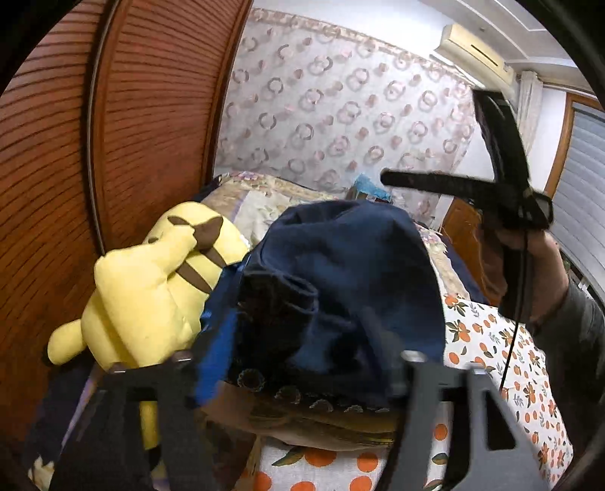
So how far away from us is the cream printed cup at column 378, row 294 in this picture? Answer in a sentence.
I can't answer that: there isn't a cream printed cup in the photo.
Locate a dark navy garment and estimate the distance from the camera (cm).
column 340, row 272, 14.8cm
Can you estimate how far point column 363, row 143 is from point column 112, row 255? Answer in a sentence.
The straight-line distance between point column 112, row 255 and point column 363, row 143 is 188.8cm.
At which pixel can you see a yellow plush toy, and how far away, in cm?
column 151, row 287, 25.2cm
